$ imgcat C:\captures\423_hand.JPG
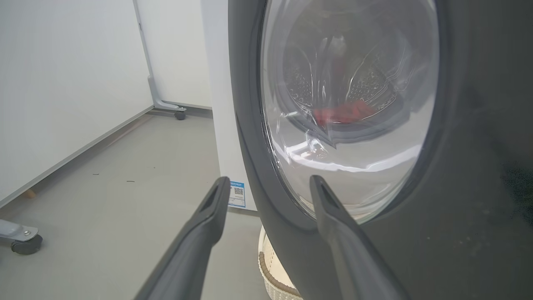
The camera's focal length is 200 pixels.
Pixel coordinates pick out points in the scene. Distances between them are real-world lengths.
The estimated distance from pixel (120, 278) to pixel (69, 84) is 65.4 centimetres.
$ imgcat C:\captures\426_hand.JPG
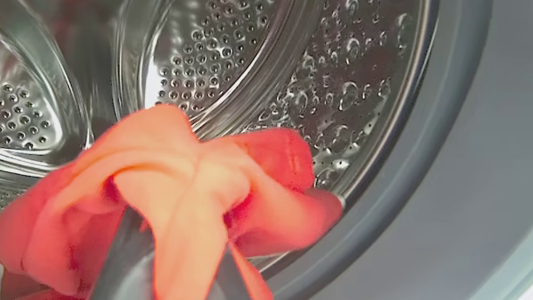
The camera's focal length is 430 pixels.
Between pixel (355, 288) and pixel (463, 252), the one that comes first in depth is pixel (463, 252).
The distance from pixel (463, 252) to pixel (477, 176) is 2.3 centimetres.
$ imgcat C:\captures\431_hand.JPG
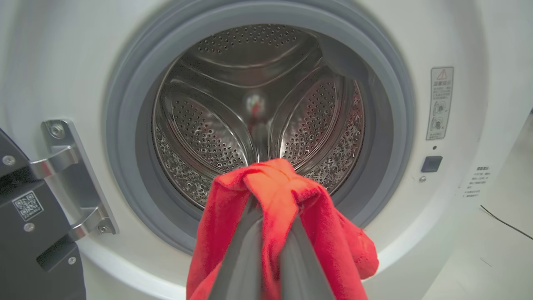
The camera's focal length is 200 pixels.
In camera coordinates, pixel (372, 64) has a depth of 16.4 centimetres.
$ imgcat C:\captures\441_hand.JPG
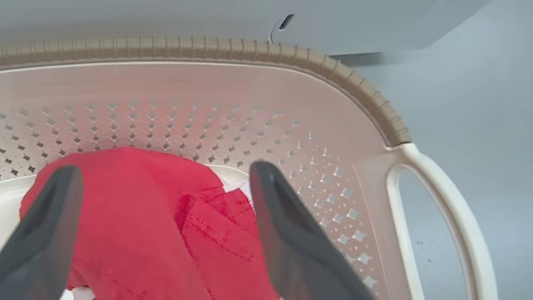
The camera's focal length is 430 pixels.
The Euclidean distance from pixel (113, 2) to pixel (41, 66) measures 5.8 centimetres.
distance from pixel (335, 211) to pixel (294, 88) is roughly 6.0 centimetres
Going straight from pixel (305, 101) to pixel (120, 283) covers 12.1 centimetres.
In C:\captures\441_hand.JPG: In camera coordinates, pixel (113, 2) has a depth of 20.9 centimetres.
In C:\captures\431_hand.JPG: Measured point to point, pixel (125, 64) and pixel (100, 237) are 17.6 centimetres apart.
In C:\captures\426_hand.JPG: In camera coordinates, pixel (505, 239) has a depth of 13.5 centimetres.
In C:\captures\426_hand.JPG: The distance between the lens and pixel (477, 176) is 13.8 centimetres.
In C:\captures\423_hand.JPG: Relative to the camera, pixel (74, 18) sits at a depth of 63.0 centimetres.
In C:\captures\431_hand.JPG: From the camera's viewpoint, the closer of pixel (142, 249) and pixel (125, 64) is pixel (125, 64).
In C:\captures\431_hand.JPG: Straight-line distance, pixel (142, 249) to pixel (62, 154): 12.8 centimetres.
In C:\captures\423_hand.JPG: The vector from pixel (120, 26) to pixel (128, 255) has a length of 83.6 centimetres.
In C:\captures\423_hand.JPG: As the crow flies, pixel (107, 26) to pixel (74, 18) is 11.6 centimetres.
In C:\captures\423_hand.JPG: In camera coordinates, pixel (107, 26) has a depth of 73.8 centimetres.
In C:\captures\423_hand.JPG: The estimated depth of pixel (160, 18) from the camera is 82.8 centimetres.
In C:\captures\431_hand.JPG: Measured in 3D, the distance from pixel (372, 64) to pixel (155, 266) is 30.6 centimetres.
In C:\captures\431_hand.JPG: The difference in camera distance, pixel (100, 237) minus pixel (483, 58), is 3.9 centimetres.
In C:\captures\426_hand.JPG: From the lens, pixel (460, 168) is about 14.1 centimetres away.
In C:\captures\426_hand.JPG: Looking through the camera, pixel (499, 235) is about 13.5 centimetres away.
